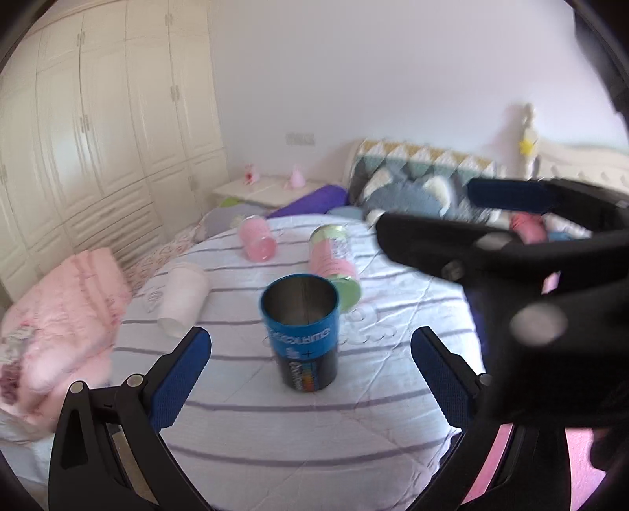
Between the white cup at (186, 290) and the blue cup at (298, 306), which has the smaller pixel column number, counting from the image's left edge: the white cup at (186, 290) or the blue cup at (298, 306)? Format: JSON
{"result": "the white cup"}
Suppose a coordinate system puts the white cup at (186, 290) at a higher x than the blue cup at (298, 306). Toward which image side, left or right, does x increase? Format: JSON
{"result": "left"}
